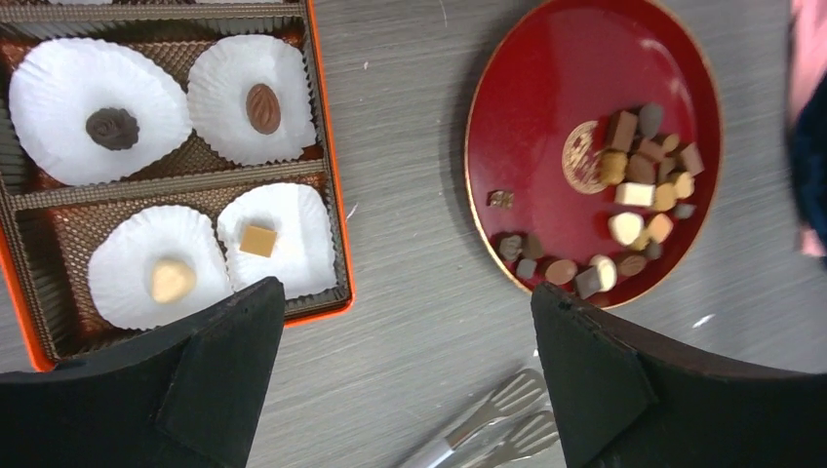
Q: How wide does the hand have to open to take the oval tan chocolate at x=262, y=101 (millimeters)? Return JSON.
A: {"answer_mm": 24}
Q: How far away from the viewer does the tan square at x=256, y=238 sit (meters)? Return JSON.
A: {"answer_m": 0.316}
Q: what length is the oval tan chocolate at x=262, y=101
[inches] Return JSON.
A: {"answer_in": 1.4}
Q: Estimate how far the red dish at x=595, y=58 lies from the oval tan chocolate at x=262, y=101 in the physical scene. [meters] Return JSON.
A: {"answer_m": 0.315}
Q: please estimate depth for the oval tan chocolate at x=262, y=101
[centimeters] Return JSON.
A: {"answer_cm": 30.5}
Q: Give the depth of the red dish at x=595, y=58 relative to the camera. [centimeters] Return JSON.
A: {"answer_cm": 40.9}
